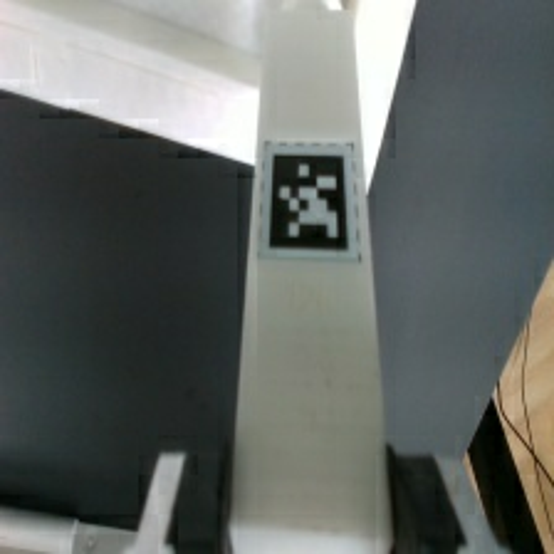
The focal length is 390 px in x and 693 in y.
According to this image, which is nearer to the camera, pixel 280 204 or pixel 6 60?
pixel 280 204

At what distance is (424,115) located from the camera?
250 millimetres

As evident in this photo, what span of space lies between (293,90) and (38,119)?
0.198 meters

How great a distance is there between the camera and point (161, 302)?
294 mm

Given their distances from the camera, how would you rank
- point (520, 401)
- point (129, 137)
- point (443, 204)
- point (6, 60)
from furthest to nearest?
point (520, 401) > point (443, 204) > point (129, 137) > point (6, 60)

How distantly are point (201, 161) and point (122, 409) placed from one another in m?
0.155

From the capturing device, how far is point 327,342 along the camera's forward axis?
0.285ft

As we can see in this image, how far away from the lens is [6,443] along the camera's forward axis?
0.341 meters

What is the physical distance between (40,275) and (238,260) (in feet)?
0.462

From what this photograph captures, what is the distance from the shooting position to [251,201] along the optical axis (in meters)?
0.266

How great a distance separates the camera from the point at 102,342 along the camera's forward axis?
1.000 ft

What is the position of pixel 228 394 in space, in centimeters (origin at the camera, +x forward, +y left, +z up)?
(33.1, 4.4, -5.8)

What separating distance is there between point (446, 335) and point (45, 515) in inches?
14.95

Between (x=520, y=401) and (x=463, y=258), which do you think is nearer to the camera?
(x=463, y=258)

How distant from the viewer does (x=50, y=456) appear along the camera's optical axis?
0.349m

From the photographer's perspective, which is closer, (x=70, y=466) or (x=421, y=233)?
(x=421, y=233)

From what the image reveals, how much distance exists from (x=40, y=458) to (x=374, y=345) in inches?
14.26

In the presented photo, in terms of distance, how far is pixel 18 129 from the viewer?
0.791ft

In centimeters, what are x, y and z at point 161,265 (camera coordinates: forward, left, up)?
(28.2, 8.6, 0.3)

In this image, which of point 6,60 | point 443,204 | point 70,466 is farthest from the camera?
point 70,466

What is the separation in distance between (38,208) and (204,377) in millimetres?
136

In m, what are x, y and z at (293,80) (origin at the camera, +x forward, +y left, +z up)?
(0.117, -0.004, 0.032)

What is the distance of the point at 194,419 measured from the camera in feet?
1.115
